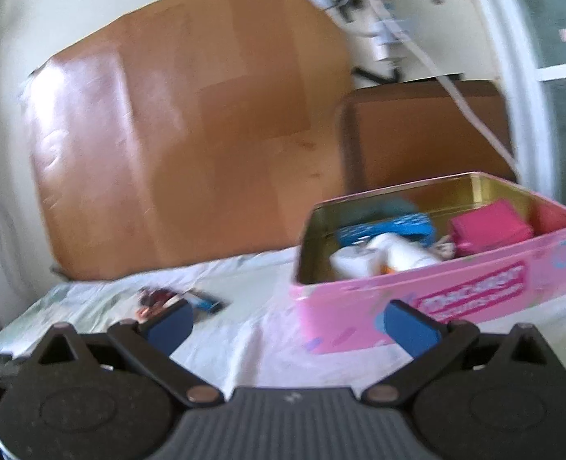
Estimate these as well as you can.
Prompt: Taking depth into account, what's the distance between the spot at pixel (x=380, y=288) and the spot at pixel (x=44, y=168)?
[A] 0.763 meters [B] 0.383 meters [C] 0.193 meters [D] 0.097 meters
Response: [A] 0.763 meters

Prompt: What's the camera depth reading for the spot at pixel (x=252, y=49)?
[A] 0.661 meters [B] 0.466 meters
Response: [B] 0.466 meters

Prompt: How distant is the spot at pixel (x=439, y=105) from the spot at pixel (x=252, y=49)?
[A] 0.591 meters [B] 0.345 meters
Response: [B] 0.345 meters

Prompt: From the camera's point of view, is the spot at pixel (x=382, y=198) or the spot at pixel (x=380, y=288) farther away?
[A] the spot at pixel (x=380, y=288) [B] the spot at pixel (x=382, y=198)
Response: [B] the spot at pixel (x=382, y=198)

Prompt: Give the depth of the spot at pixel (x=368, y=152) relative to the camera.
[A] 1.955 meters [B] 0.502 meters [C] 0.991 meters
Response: [B] 0.502 meters

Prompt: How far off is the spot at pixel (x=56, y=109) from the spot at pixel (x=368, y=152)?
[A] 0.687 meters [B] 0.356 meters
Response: [A] 0.687 meters

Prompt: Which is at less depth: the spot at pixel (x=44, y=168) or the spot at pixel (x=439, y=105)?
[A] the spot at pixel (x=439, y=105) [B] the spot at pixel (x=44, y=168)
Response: [A] the spot at pixel (x=439, y=105)

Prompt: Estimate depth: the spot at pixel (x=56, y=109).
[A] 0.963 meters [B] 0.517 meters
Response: [B] 0.517 meters

